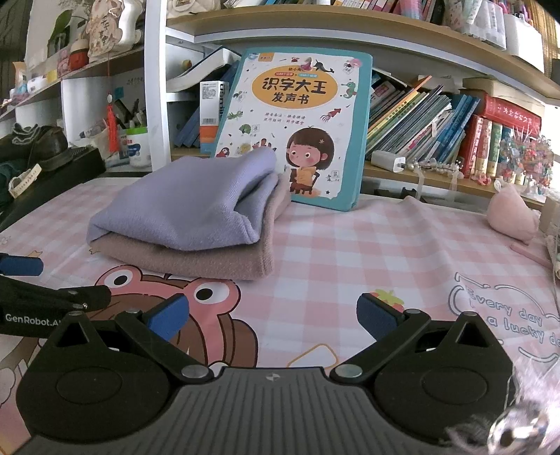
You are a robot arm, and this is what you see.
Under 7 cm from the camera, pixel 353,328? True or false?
false
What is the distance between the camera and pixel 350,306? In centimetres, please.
19.7 cm
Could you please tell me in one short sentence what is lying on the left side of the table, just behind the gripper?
It is a stack of folded cloths, with a bluish-purple one on top of a brownish one.
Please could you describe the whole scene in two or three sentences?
A black gripper reaches over a table covered with a pink and white checked cloth printed with cartoon characters. Folded cloths lie on the table, and a children's book with a blue border stands upright behind them. In the background, shelves hold many books and assorted small items.
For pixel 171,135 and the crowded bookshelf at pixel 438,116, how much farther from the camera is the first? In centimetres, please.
11.0 cm
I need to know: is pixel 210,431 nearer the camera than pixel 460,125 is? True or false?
true
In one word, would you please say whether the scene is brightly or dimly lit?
Brightly
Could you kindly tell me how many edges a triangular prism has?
Nine edges
